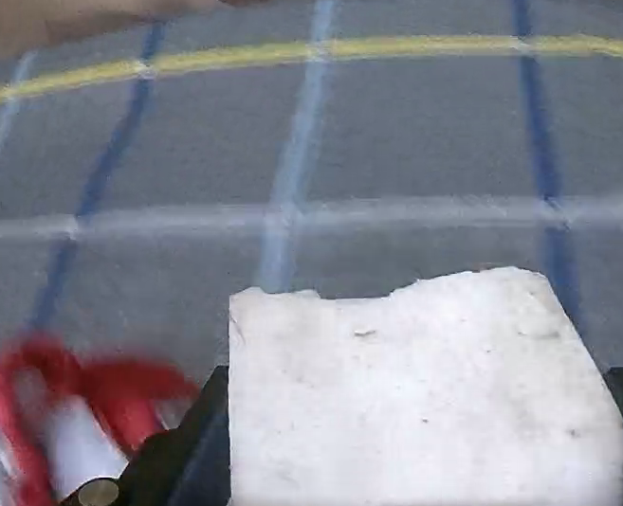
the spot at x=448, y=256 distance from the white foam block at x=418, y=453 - 0.124 m
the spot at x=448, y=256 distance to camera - 0.201 m
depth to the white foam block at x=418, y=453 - 0.085 m
